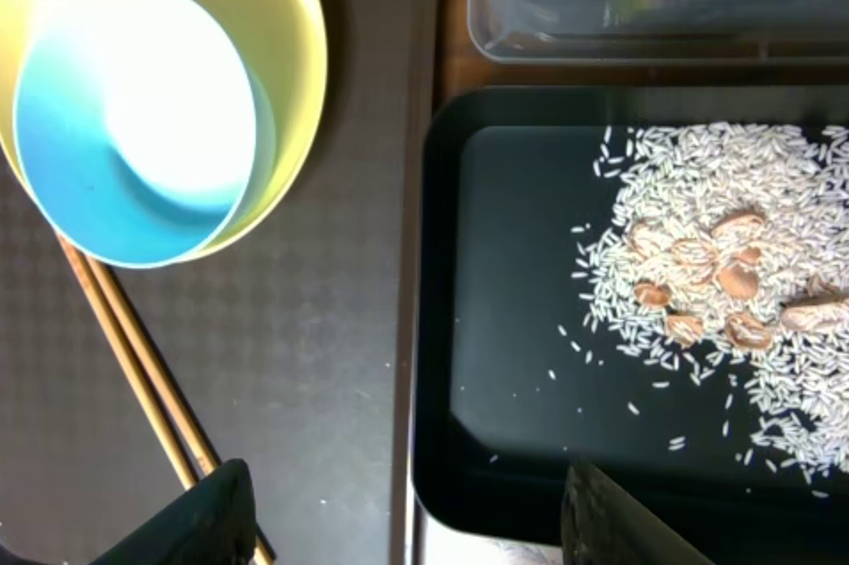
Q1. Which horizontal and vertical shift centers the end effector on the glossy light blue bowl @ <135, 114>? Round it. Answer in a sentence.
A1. You'd go 14 centimetres left and 3 centimetres up.

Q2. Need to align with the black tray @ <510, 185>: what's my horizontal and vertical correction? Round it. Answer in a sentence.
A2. 5 centimetres right and 1 centimetre up should do it.

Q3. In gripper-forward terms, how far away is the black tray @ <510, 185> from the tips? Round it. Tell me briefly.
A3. 19 centimetres in the pointing direction.

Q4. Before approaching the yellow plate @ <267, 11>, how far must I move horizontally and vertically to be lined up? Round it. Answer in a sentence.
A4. Jog 6 centimetres left and 8 centimetres up.

